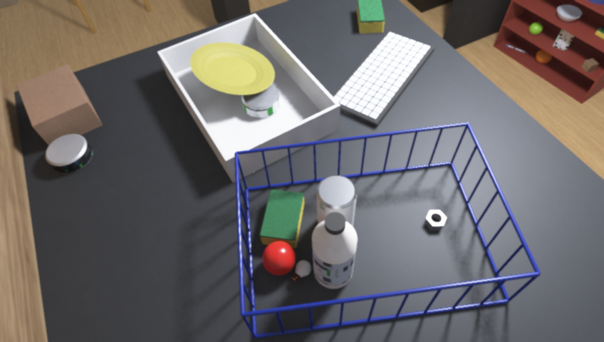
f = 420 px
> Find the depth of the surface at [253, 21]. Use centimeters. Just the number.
105.5
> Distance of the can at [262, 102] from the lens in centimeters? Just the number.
91.9
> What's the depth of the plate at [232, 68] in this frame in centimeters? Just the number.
96.6
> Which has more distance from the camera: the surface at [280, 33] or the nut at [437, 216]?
surface at [280, 33]
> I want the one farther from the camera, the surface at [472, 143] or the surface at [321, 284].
surface at [472, 143]
